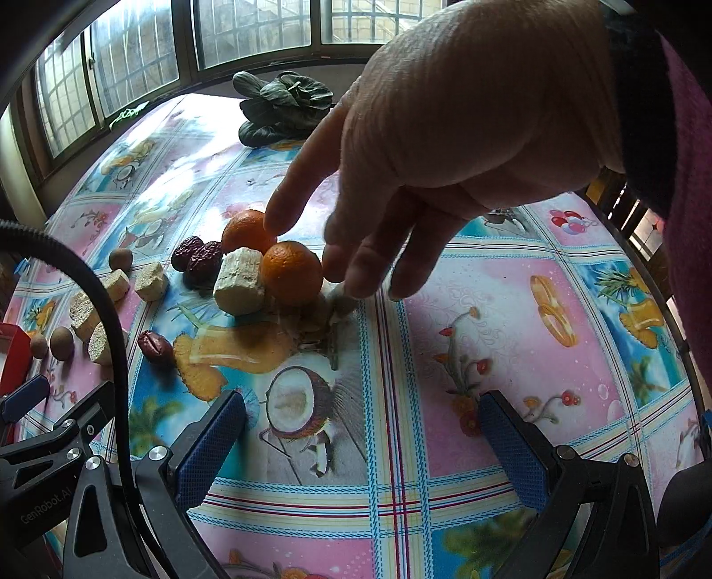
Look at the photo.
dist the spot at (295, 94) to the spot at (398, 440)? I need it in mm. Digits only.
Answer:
421
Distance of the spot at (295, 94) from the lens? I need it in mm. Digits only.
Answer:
286
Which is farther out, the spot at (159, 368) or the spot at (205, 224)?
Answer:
spot at (205, 224)
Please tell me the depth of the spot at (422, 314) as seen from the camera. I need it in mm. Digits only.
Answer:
140
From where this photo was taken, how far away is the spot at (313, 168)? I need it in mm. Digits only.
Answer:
103
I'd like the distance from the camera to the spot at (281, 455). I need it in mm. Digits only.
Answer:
100
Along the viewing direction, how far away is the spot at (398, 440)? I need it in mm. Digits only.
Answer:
104
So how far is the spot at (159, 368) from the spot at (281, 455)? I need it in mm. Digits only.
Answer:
85
